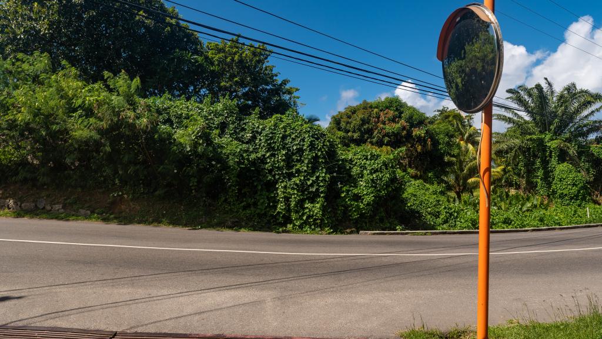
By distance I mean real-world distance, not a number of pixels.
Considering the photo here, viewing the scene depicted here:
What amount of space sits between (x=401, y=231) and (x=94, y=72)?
60.9ft

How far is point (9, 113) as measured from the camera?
12.2 meters

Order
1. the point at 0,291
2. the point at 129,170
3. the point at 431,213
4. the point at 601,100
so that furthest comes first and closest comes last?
the point at 601,100
the point at 431,213
the point at 129,170
the point at 0,291

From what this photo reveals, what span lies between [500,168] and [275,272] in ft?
66.5

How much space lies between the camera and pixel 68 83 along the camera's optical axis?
40.6ft

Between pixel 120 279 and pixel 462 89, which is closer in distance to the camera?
pixel 462 89

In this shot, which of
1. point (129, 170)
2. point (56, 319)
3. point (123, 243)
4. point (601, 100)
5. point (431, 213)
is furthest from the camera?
point (601, 100)

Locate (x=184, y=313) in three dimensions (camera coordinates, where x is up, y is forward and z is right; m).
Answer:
(-1.80, 4.59, -1.46)

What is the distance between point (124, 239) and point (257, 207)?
15.5 feet

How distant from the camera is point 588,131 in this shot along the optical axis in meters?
27.6

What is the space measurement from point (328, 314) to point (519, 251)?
23.3 ft

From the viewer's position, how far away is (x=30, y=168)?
42.9ft

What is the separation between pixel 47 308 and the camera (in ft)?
15.3

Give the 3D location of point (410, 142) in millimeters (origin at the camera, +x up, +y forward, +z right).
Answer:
(1736, 23297, 6964)

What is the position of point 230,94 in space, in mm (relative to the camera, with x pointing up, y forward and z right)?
(4965, 24297, -4654)

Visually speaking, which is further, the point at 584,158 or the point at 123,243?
the point at 584,158

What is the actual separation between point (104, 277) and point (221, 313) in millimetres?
2573

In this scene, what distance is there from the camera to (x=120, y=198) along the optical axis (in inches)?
513

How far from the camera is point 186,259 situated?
7344 mm

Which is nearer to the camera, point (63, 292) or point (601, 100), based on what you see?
point (63, 292)

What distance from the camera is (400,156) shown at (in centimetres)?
2219

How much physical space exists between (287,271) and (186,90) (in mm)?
18944

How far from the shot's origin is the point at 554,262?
26.8 ft
